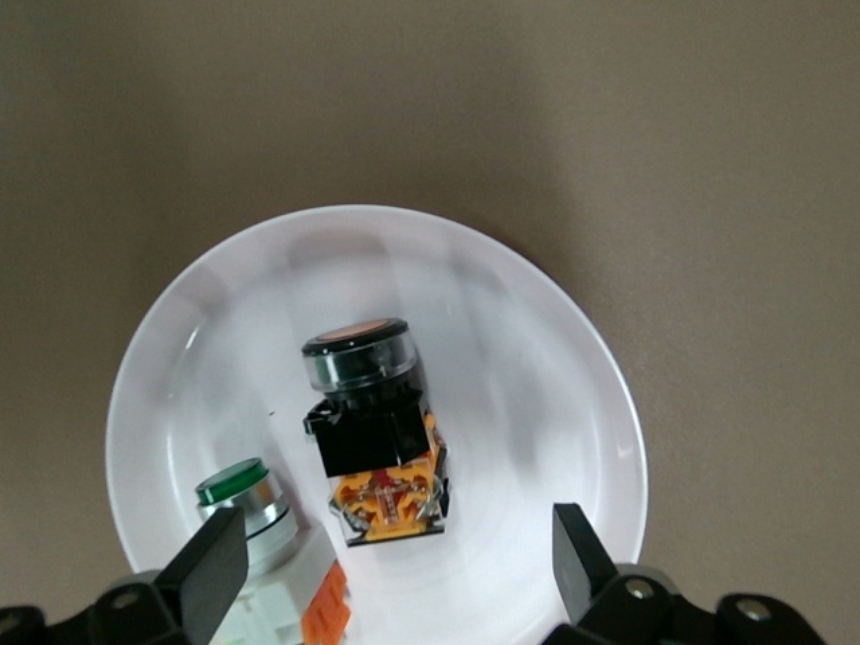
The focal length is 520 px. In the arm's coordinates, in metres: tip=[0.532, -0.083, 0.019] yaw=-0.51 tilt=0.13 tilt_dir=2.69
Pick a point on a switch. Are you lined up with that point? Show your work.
Switch: pixel (372, 433)
Where the gripper would land: (399, 513)
Gap right in the picture ≈ -0.008 m
Gap up in the picture ≈ 0.026 m
Picture right, in the arm's axes = (cos(yaw), sin(yaw)) = (cos(-0.51), sin(-0.51)) = (0.873, -0.488)
Picture up, in the arm's axes = (-sin(yaw), cos(yaw)) = (0.488, 0.873)
Move = gap right × picture right + gap up × picture up = -0.008 × (0.873, -0.488) + 0.026 × (0.488, 0.873) = (0.006, 0.027) m
Goal = tip + move = (0.532, -0.083) + (0.006, 0.027) = (0.538, -0.056) m
Distance to move = √(0.006² + 0.027²) = 0.028 m
Lined up (within 0.02 m)? 0.028 ≥ 0.02, so no
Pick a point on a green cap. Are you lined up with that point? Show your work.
Green cap: pixel (234, 479)
Where the gripper would land: (399, 513)
Gap right in the picture ≈ -0.055 m
Gap up in the picture ≈ 0.008 m
Picture right, in the arm's axes = (cos(yaw), sin(yaw)) = (cos(-0.51), sin(-0.51)) = (0.873, -0.488)
Picture up, in the arm's axes = (-sin(yaw), cos(yaw)) = (0.488, 0.873)
Move = gap right × picture right + gap up × picture up = -0.055 × (0.873, -0.488) + 0.008 × (0.488, 0.873) = (-0.044, 0.034) m
Goal = tip + move = (0.532, -0.083) + (-0.044, 0.034) = (0.488, -0.049) m
Distance to move = √((-0.044)² + 0.034²) = 0.056 m
Lined up (within 0.02 m)? 0.056 ≥ 0.02, so no
